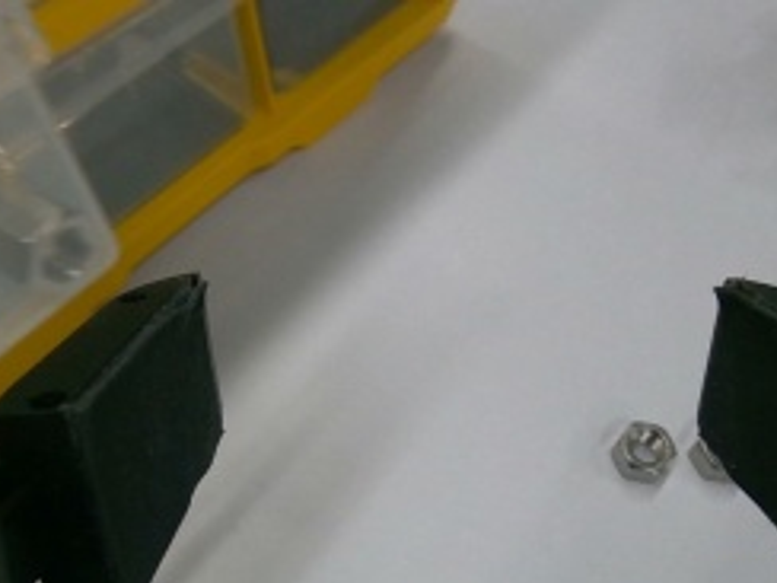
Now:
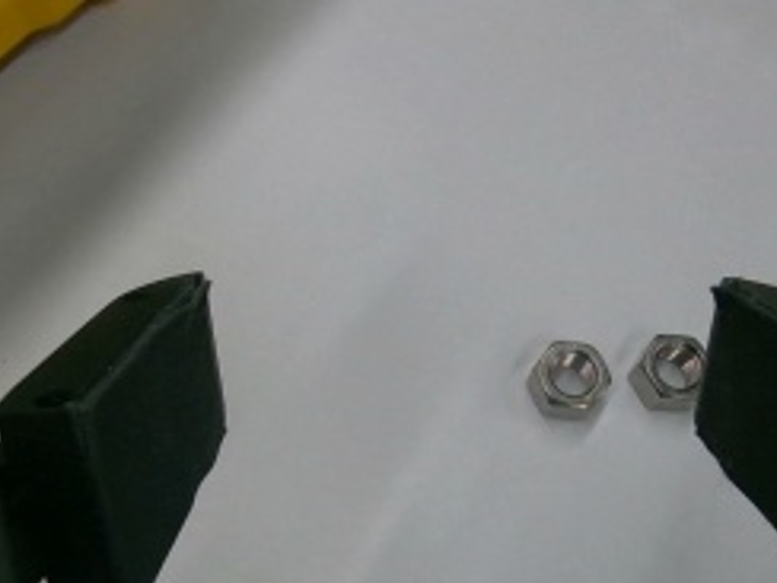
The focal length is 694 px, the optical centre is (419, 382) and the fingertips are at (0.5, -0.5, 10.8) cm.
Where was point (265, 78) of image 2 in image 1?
[417, 211]
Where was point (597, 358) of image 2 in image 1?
[665, 436]
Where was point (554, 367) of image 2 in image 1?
[633, 441]
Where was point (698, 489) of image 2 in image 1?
[741, 541]
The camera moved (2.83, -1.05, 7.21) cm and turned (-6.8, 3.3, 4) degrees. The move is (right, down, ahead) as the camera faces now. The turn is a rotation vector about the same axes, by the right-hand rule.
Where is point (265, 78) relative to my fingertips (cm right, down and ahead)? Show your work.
Same point in image 1: (417, 211)
Lens distortion: small
With the camera's turn undone = (417, 211) rotated by (6.8, -3.3, -4) degrees = (361, 122)
Disparity in x = 361 - 265 = 96 px
Pixels from centre = 361 - 419 = -58 px
Depth = (focal length * move right - pixels from centre * move ahead) / disparity = (694 * 2.83 - (-58) * 7.21) / 96 = (1964.02 - (-418.18)) / 96 = 2382.2 / 96 = 24.8 cm
Right of the camera = (x - centre x) * depth / focal length = (265 - 419) * 24.8 / 694 = -5.5 cm
Down from the camera = (y - centre y) * depth / focal length = (78 - 382) * 24.8 / 694 = -10.9 cm
Offset = (right, down, depth) - fingertips = (-5.5, -10.9, 24.8) - (0.5, -0.5, 10.8) = (-6.0, -10.4, 14.0) cm
Between the fingers? no
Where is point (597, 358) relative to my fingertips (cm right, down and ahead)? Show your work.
Same point in image 1: (665, 436)
Lens distortion: small
With the camera's turn undone = (665, 436) rotated by (6.8, -3.3, -4) degrees = (621, 338)
Disparity in x = 621 - 597 = 24 px
Pixels from centre = 621 - 419 = 202 px
Depth = (focal length * move right - pixels from centre * move ahead) / disparity = (694 * 2.83 - 202 * 7.21) / 24 = (1964.02 - 1456.42) / 24 = 507.6 / 24 = 21.2 cm
Right of the camera = (x - centre x) * depth / focal length = (597 - 419) * 21.2 / 694 = 5.4 cm
Down from the camera = (y - centre y) * depth / focal length = (358 - 382) * 21.2 / 694 = -0.7 cm
Offset = (right, down, depth) - fingertips = (5.4, -0.7, 21.2) - (0.5, -0.5, 10.8) = (4.9, -0.2, 10.4) cm
Between the fingers? no
